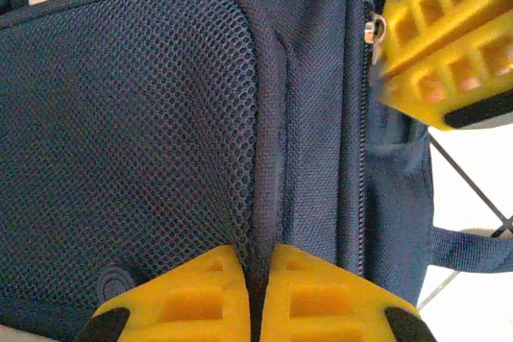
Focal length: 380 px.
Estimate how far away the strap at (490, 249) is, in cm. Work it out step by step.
Actual size ≈ 2.2 cm
Endpoints: (490, 271), (491, 237)
Size in pixels = sqrt((491 - 490)^2 + (271 - 237)^2) = 34 px
Distance = focal length * actual size / size in pixels = 380 * 2.2 / 34 = 24.6 cm
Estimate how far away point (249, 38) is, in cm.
8.8
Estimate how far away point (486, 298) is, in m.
0.232
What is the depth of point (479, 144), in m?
0.238
